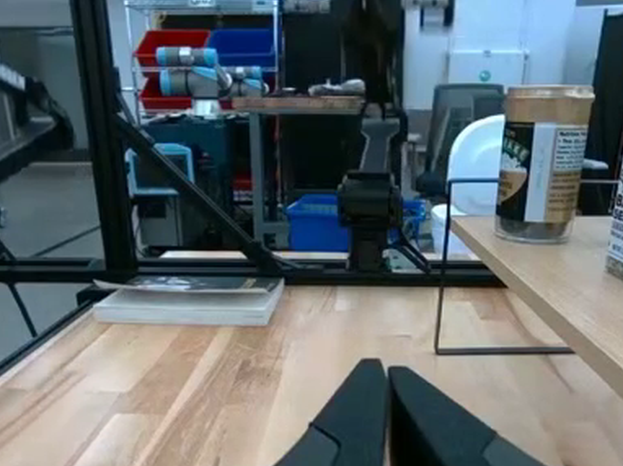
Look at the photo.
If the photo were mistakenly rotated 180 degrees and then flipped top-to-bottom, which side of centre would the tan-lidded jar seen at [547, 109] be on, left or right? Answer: Left
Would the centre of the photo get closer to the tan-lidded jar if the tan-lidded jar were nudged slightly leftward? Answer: Yes
